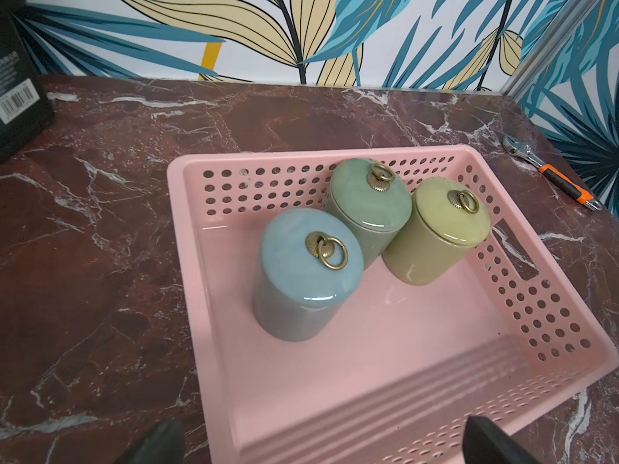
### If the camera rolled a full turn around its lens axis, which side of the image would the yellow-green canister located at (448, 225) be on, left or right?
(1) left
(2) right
2

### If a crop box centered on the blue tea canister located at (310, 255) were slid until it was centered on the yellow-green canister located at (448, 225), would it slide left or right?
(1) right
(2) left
1

